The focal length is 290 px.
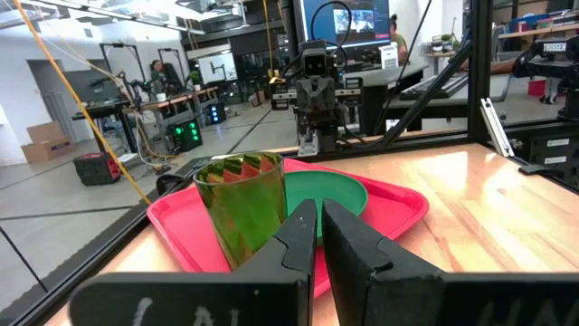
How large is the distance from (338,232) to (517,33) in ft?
18.552

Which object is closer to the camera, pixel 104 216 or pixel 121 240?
pixel 121 240

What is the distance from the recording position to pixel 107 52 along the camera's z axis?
15.379 feet

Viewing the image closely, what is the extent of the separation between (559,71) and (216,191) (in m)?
0.859

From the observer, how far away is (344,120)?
73.5 centimetres

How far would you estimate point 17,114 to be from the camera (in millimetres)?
4726

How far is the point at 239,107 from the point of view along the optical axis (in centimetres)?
620.9

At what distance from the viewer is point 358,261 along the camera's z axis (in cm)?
6.5

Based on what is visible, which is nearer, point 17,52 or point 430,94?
point 430,94

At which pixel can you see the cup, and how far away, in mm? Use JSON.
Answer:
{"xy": [242, 207], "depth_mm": 261}

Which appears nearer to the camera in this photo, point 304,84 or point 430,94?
point 304,84

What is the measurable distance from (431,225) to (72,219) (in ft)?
11.237

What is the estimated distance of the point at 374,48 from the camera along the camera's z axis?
1411 mm

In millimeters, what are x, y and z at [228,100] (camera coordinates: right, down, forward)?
(-1308, -1358, 6040)

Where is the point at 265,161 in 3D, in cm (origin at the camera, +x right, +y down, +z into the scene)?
(-2.9, -0.5, 32.2)

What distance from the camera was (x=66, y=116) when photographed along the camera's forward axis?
5047mm

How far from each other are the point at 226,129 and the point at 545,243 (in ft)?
18.014

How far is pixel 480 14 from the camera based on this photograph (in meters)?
0.624
